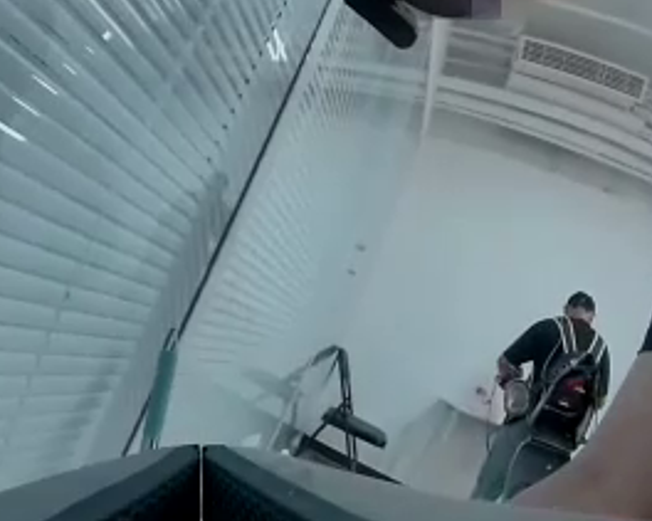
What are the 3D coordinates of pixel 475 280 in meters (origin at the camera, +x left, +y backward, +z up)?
(-1.007, -2.584, -0.127)

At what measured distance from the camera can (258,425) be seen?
1018mm

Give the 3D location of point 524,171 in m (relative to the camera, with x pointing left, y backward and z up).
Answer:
(-1.491, -2.776, 0.643)

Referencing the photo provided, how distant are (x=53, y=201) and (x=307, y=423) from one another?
2265 millimetres

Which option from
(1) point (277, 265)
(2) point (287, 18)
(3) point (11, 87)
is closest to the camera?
(3) point (11, 87)

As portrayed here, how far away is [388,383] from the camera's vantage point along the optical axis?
2.431 meters

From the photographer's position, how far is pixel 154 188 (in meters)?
0.292

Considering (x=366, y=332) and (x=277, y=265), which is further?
(x=366, y=332)

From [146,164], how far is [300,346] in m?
0.906

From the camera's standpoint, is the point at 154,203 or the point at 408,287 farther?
the point at 408,287

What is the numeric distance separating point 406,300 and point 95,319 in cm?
239.0

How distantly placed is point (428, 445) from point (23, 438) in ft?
8.374

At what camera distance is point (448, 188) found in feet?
8.924

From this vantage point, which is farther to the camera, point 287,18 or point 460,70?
point 460,70

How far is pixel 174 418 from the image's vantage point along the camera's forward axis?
477 mm

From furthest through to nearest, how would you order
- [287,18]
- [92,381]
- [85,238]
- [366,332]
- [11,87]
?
[366,332], [287,18], [92,381], [85,238], [11,87]

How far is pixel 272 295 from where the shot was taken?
68.7cm

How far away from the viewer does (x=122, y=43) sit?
0.686ft

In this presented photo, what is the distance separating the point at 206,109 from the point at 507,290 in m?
2.639

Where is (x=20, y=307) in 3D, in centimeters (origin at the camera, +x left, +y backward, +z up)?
(20.3, -19.4, -3.2)

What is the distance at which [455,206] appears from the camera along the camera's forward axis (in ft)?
8.840

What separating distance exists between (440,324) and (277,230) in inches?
84.18

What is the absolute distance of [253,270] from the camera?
21.82 inches
